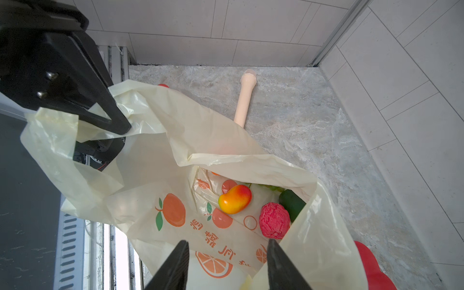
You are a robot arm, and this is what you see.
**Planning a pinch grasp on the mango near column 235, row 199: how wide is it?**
Just about 48 millimetres.

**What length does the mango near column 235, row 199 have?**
Probably 74 millimetres.

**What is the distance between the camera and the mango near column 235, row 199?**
Looks like 344 millimetres.

